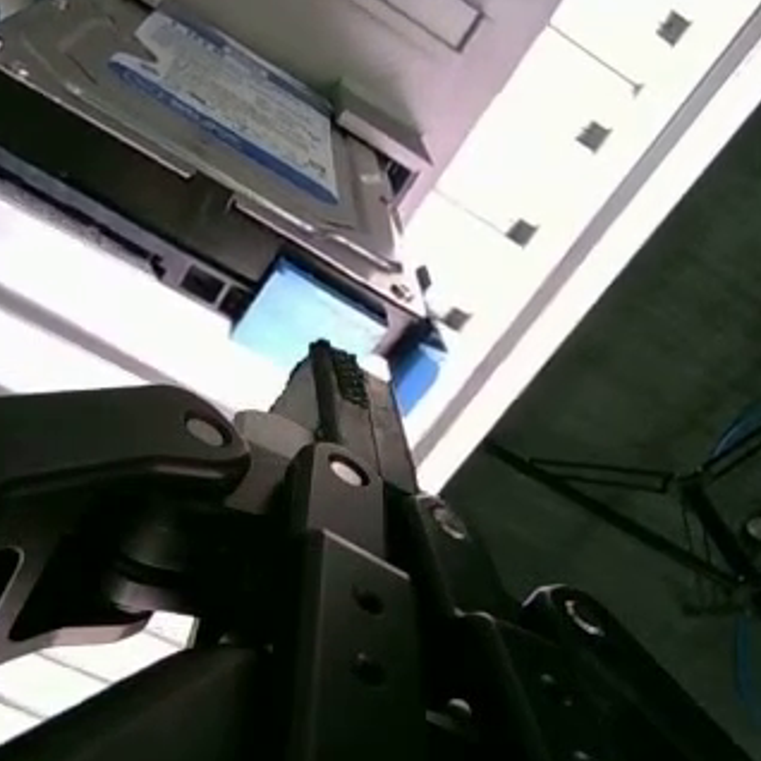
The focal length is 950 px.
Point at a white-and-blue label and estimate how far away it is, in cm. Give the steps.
Pixel: (228, 92)
Edges: (138, 37), (334, 157)
Span in pixels = sqrt((334 - 138)^2 + (157 - 37)^2) = 230 px
Real span ≈ 5.7 cm
Depth = focal length * real span / span in pixels = 950 * 5.7 / 230 = 23.5 cm
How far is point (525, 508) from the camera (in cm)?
139.9
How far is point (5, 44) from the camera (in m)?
0.176
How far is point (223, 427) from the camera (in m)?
0.117
